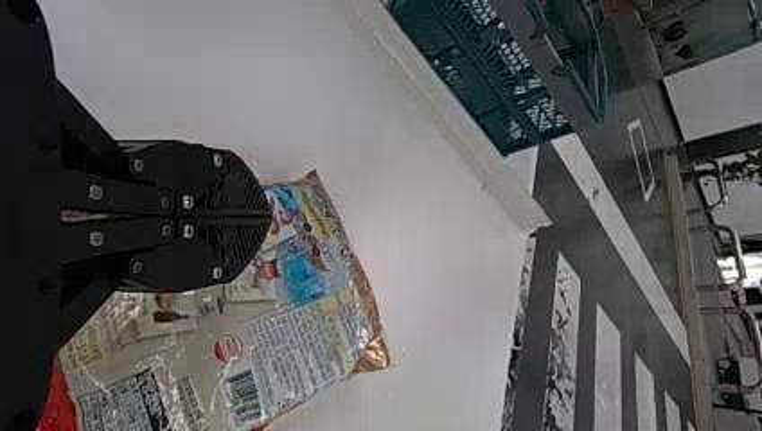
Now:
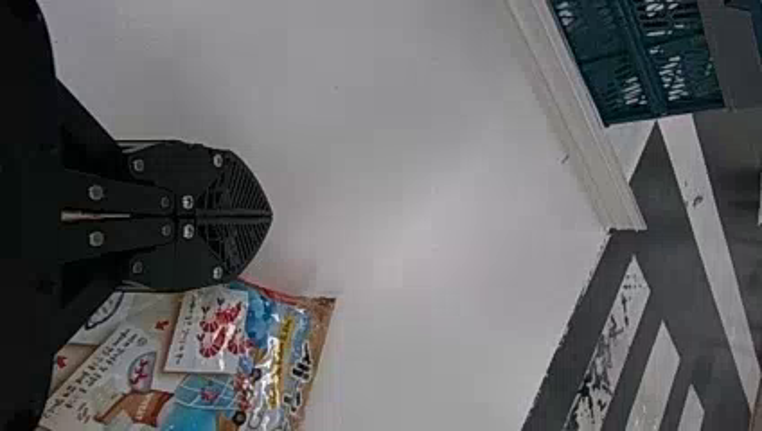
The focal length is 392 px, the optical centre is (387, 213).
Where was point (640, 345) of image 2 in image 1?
[586, 330]
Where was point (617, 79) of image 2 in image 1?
[503, 124]
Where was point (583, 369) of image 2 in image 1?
[545, 363]
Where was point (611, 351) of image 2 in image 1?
[564, 341]
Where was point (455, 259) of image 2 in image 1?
[426, 276]
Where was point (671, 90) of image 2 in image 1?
[539, 126]
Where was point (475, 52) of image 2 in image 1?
[405, 127]
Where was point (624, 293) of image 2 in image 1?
[560, 287]
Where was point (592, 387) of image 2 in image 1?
[556, 378]
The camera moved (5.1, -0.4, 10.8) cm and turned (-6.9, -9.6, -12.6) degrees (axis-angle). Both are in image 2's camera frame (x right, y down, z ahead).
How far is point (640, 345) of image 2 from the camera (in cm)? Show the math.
In image 1: (586, 330)
Lens distortion: small
Without the rotation = (586, 330) rotated by (6.9, 9.6, 12.6) degrees = (639, 339)
Disparity in y = 339 - 345 = -6 px, too small to triangulate
Depth by eye ≈ 250.7 cm
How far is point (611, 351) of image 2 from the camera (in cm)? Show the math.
In image 1: (564, 341)
Lens distortion: small
Without the rotation = (564, 341) rotated by (6.9, 9.6, 12.6) degrees = (611, 344)
Disparity in y = 344 - 351 = -7 px, too small to triangulate
Depth by eye ≈ 225.2 cm
